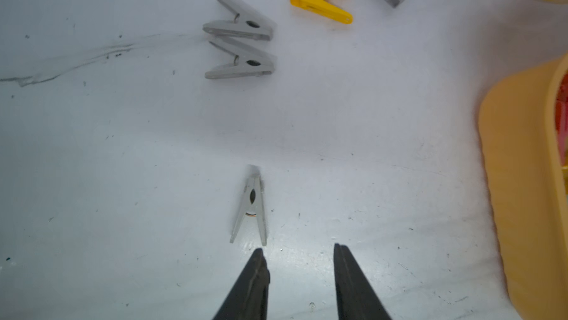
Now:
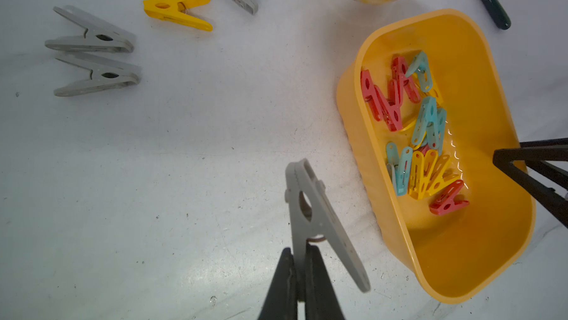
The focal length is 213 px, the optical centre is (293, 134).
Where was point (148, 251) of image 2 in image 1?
[260, 242]
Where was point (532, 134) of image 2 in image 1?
out of view
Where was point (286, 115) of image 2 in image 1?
[415, 127]
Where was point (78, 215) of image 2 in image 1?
[207, 193]
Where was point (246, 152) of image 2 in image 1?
[365, 160]
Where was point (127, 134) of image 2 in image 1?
[256, 123]
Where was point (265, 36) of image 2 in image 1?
[405, 33]
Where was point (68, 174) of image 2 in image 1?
[203, 153]
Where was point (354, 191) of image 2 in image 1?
[479, 227]
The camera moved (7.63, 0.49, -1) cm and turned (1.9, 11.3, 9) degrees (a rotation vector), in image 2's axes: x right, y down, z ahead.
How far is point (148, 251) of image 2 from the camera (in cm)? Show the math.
Same point in image 1: (260, 242)
Lens distortion: small, but non-square pixels can throw off triangulation
Estimated depth ~ 18.5 cm
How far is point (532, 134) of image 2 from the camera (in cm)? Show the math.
Same point in image 1: out of view, so can't triangulate
Estimated depth ~ 32.3 cm
